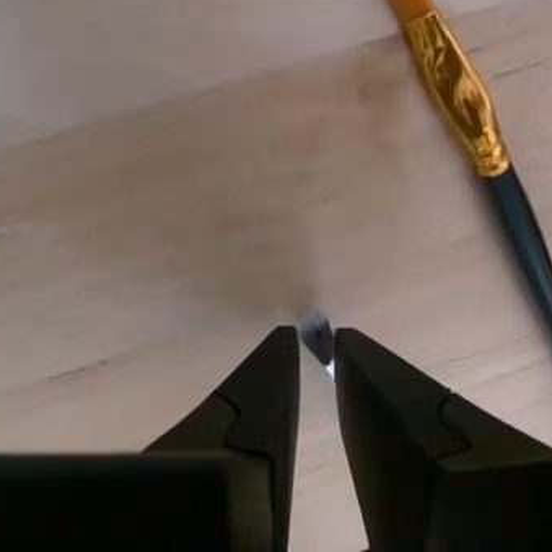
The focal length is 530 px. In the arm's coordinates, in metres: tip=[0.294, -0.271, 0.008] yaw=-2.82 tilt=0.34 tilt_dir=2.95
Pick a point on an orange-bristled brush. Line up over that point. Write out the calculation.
Orange-bristled brush: at (461, 98)
Going straight down, the gripper lands at: (299, 321)
Offset right in the picture ~ 0.029 m
Offset up in the picture ~ 0.049 m
Picture right, in the arm's axes = (cos(yaw), sin(yaw)) = (cos(-2.82), sin(-2.82)) = (-0.949, -0.316)
Picture up, in the arm's axes = (-sin(yaw), cos(yaw)) = (0.316, -0.949)
Move = offset right * picture right + offset up * picture up = 0.029 * (-0.949, -0.316) + 0.049 * (0.316, -0.949) = (-0.012, -0.056) m
Target = tip + move = (0.294, -0.271) + (-0.012, -0.056) = (0.282, -0.327) m
Distance to move = sqrt((-0.012)**2 + (-0.056)**2) = 0.057 m
Lined up already (within 0.02 m)? 0.057 >= 0.02, so no
